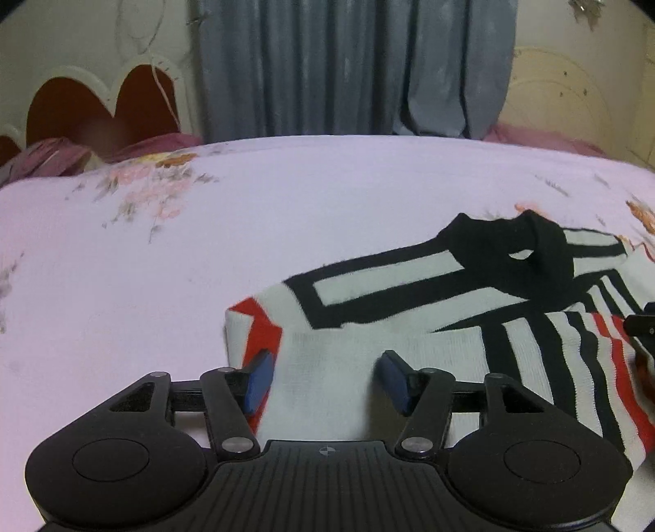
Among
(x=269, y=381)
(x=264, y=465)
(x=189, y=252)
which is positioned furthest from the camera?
(x=189, y=252)

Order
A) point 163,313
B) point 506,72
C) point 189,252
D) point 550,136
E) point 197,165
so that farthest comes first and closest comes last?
point 550,136 → point 506,72 → point 197,165 → point 189,252 → point 163,313

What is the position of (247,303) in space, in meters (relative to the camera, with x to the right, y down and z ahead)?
(-0.047, 0.011, 0.176)

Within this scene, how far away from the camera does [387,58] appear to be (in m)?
1.090

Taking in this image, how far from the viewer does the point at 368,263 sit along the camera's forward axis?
8.42 inches

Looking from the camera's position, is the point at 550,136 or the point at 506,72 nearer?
the point at 506,72

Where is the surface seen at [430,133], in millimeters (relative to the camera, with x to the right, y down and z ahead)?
(501, -731, 1307)

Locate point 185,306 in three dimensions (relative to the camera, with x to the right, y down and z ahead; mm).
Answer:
(-92, 15, 184)

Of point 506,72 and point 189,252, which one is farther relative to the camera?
point 506,72

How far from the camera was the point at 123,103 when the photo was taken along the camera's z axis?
39.53 inches

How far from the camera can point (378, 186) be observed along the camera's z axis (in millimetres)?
296

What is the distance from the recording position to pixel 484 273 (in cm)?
21.1

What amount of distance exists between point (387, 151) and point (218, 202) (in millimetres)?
223

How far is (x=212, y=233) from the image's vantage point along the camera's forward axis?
23.7 centimetres

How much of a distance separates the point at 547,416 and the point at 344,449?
0.055 m

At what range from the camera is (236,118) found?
1191 mm

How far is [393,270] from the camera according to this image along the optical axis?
210mm

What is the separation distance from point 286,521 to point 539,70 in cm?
214.3

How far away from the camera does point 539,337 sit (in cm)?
15.8

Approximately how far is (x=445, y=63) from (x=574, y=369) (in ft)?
4.863

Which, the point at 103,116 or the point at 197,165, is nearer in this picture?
the point at 197,165

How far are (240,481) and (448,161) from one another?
407 mm

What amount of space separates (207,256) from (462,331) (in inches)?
7.25
